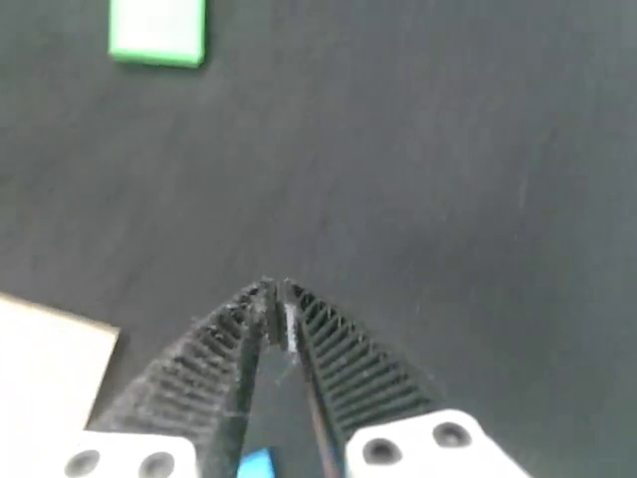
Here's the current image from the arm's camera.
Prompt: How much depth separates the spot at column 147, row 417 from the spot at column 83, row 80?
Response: About 11.5 centimetres.

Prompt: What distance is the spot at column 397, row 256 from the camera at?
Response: About 22.8 centimetres.

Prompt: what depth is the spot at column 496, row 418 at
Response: About 24.2 centimetres.

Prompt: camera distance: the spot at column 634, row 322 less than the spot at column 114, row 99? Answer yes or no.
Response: No.

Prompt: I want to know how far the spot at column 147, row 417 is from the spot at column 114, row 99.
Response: About 16.0 centimetres.

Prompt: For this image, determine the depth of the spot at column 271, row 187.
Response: About 21.4 centimetres.

